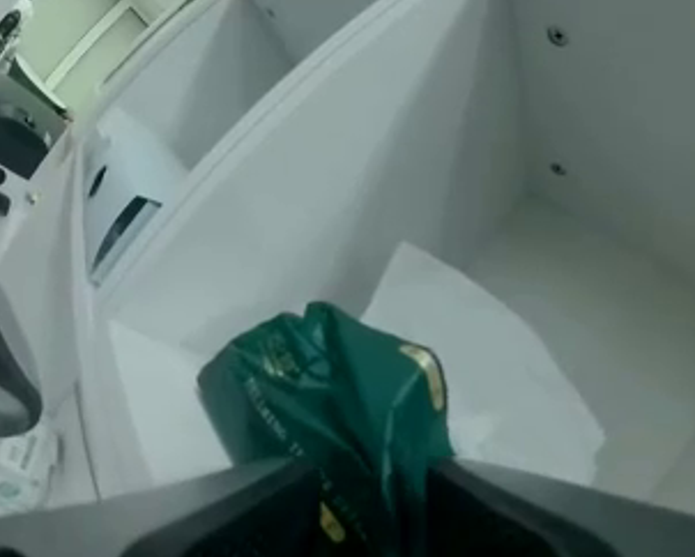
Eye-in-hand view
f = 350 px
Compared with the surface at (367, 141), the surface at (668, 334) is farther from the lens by 3.7 cm.
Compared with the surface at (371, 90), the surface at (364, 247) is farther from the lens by 6.2 cm.
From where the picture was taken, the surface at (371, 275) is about 24.8 cm away.
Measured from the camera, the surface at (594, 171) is 23.5 cm away.
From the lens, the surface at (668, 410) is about 19.8 cm away.
